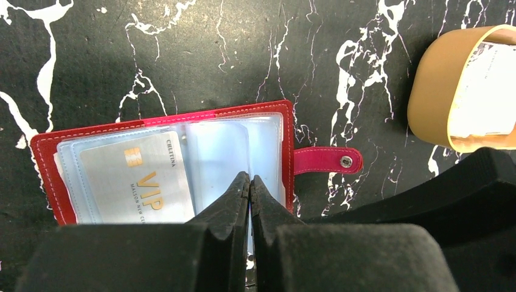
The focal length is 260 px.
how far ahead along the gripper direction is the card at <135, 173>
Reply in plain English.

8mm along the approach axis.

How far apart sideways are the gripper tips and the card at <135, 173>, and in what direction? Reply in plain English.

Close to 69mm left.

